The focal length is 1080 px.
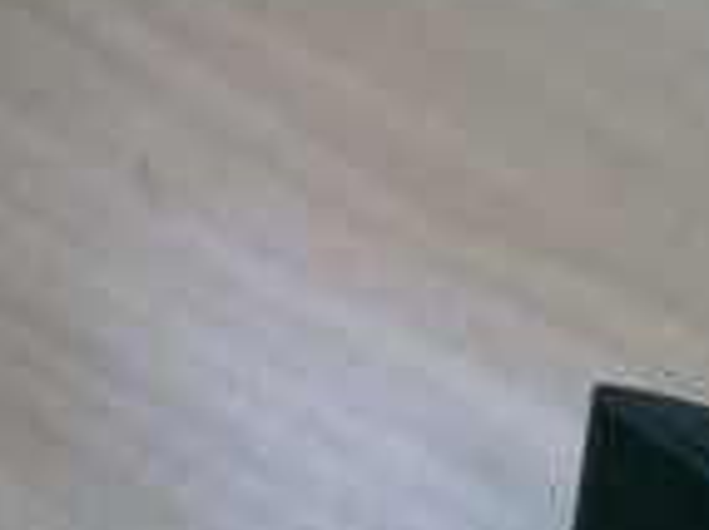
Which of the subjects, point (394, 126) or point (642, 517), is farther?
point (394, 126)

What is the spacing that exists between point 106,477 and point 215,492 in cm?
1.3

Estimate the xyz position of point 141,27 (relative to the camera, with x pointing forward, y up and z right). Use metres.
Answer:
(0.168, 0.037, -0.033)

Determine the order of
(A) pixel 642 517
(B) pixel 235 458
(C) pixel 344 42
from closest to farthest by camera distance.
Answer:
1. (A) pixel 642 517
2. (B) pixel 235 458
3. (C) pixel 344 42

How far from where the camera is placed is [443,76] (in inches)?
6.82

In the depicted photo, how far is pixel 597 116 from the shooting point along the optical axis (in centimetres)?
17.4

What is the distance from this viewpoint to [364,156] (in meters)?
0.160

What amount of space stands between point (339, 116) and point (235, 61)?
18 millimetres

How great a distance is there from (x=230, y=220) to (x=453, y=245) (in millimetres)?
30

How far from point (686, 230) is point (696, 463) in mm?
84

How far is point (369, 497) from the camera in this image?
12.8cm

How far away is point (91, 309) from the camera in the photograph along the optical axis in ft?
0.444

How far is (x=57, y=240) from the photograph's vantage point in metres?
0.141

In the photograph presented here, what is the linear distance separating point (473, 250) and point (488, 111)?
0.027m

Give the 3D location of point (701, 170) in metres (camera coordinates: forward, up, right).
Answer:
(0.171, 0.013, 0.047)

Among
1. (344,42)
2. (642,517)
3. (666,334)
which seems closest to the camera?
(642,517)

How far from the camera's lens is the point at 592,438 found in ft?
0.312

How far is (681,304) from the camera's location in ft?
0.508

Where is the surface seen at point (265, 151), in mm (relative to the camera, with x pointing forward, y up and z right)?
(158, 16, -13)

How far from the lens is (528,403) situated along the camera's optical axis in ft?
0.460

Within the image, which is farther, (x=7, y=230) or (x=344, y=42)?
(x=344, y=42)

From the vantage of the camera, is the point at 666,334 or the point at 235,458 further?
the point at 666,334

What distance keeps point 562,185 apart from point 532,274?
0.68 inches
